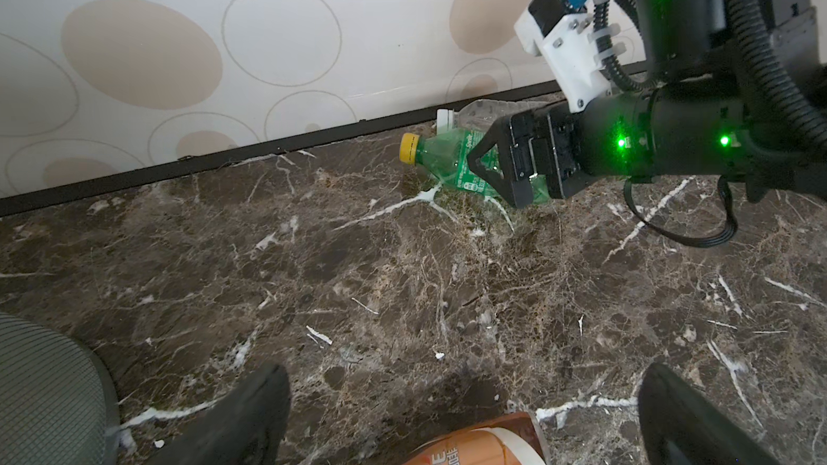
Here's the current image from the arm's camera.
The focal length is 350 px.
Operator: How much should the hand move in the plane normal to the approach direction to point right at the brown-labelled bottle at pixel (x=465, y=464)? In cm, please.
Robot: Right 0.3 cm, down 15.9 cm.
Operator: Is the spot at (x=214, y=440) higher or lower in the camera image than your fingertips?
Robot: Lower.
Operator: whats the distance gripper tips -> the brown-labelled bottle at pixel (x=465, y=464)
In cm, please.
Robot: Roughly 17.1 cm.
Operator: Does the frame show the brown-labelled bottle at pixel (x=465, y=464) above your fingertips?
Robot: No.
